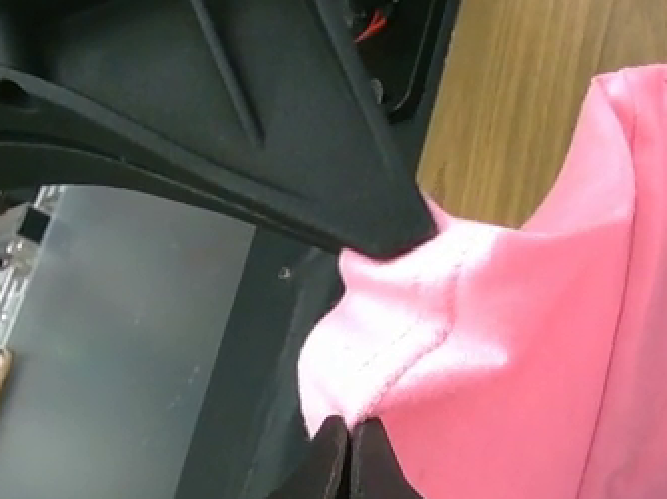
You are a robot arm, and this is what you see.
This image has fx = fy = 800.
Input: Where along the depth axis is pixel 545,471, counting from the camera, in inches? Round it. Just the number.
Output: 8
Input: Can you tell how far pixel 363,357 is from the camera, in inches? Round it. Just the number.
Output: 6
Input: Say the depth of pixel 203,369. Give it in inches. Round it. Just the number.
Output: 18
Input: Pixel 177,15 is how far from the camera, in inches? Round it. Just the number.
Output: 6
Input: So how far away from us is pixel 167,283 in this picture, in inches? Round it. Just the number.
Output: 21
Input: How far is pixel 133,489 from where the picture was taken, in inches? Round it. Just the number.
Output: 18
